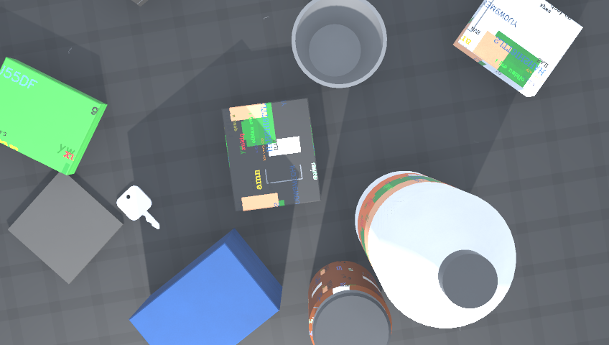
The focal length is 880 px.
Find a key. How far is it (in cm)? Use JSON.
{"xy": [136, 205], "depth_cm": 78.0}
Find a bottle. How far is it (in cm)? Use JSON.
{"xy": [435, 249], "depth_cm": 50.5}
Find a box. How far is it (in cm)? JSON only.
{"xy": [212, 298], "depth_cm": 68.8}
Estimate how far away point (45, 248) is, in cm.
77.9
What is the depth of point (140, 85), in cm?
77.8
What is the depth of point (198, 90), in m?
0.78
